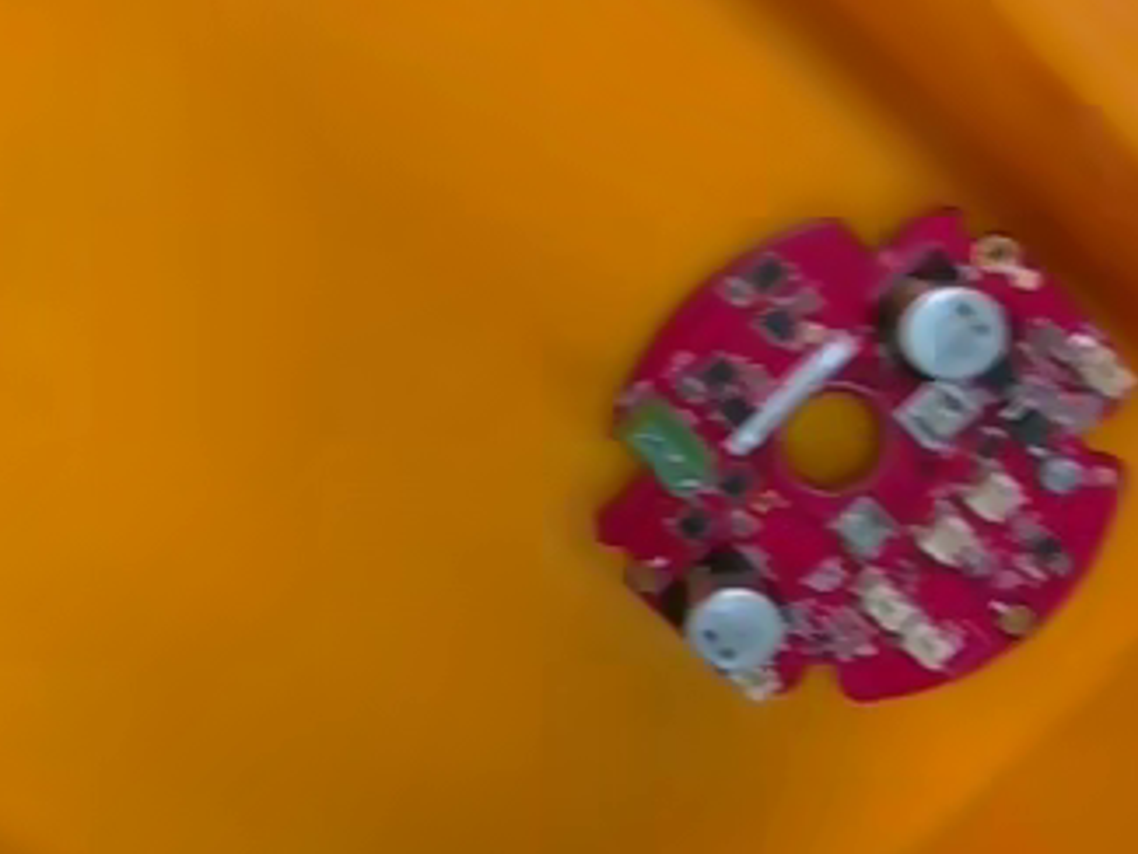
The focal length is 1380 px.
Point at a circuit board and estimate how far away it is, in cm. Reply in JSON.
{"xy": [985, 484], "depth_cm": 24.5}
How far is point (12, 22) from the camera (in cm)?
22.0
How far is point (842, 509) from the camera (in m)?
0.250
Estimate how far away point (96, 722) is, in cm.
27.1
